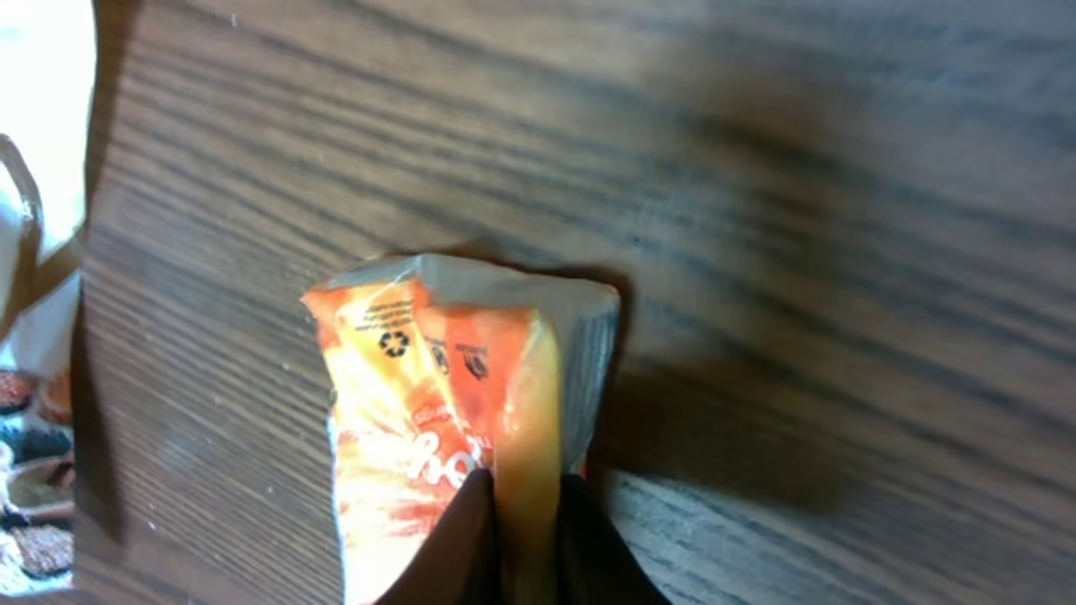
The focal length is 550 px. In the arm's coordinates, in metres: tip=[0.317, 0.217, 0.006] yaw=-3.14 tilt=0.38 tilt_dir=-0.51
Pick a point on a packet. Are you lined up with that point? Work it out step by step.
Packet: at (468, 343)
Spot straight below the gripper: (531, 500)
Gap right in the image ≈ -0.009 m
Gap up in the image ≈ 0.029 m
Image right, in the arm's axes = (cos(yaw), sin(yaw)) = (cos(-3.14), sin(-3.14)) = (-1.000, -0.002)
Image up, in the arm's axes = (-sin(yaw), cos(yaw)) = (0.002, -1.000)
Move = gap right × image right + gap up × image up = -0.009 × (-1.000, -0.002) + 0.029 × (0.002, -1.000) = (0.009, -0.029) m
Goal = tip + move = (0.317, 0.217) + (0.009, -0.029) = (0.326, 0.188) m
Length of the move = √(0.009² + (-0.029)²) = 0.030 m
Lined up (within 0.02 m)? 0.030 ≥ 0.02, so no
